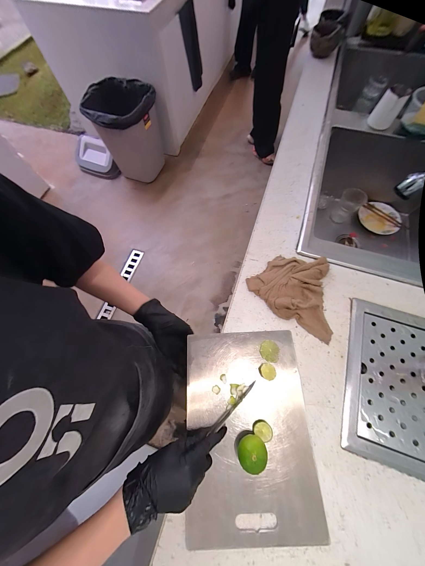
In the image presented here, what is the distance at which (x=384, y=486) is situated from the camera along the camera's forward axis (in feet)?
1.095

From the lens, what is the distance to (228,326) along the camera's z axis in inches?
17.47

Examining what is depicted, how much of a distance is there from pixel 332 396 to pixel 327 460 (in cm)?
10.4

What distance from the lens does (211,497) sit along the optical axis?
0.337 metres

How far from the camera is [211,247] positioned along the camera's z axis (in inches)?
55.32

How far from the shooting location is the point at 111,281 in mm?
384

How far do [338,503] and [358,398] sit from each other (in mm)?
169

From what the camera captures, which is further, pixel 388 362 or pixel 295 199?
pixel 295 199

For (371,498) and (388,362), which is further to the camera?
(388,362)

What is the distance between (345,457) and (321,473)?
54 mm

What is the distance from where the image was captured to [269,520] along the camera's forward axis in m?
0.321

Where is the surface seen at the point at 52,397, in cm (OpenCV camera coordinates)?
(-15.7, 11.2, 19.3)

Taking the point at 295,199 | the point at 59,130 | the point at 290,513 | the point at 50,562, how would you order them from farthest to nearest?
1. the point at 59,130
2. the point at 295,199
3. the point at 290,513
4. the point at 50,562

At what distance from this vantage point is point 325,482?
337 millimetres

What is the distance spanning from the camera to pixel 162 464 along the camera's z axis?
0.297m

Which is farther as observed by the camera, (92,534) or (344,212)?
(344,212)

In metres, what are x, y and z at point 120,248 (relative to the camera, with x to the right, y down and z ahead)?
(-0.655, -0.244, 1.400)

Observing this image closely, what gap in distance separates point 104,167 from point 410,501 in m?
2.211

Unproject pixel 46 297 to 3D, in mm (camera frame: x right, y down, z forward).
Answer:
(-170, 15, 203)

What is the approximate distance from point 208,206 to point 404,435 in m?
1.504

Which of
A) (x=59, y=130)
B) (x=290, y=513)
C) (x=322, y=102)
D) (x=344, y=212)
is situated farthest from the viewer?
(x=59, y=130)

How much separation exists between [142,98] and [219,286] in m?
1.270

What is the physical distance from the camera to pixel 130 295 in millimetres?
403
